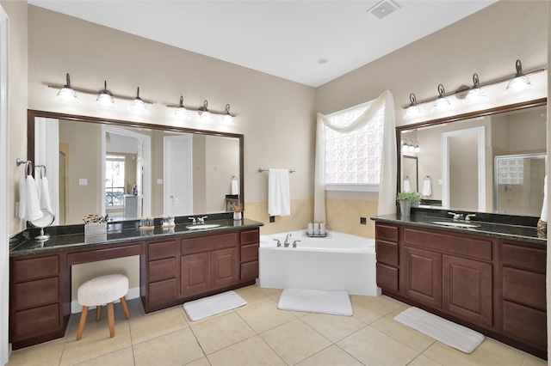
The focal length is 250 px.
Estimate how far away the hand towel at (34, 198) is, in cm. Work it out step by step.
Endpoints: (27, 176), (36, 220)
Physical span ≈ 37.2 cm
Apparent span = √((36 − 27)² + (220 − 176)²) = 45 px
Depth = focal length × physical span ÷ apparent span = 250 × 37.2 ÷ 45 = 206.7 cm
